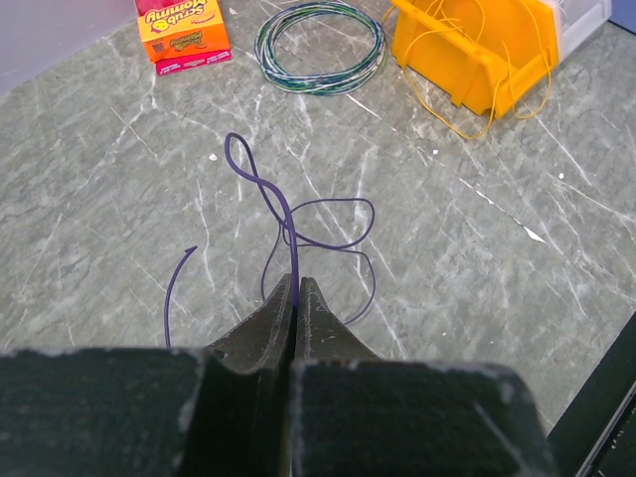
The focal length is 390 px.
**Tell me the distance between the camera and the point at (478, 275). Report lengths in m. Just the number.**
0.390

**depth check: the point at (501, 197) beyond the point at (242, 463)? (Y/N)**
Y

**If I'm looking through this camera, how far away is the point at (549, 194), in m? Just the number.**
0.426

**Which of these two is further from the camera: the point at (404, 72), the point at (388, 307)?**
point at (404, 72)

**I'd like the distance from the camera to the point at (105, 360). Report lengths in m. Just the number.**
0.034

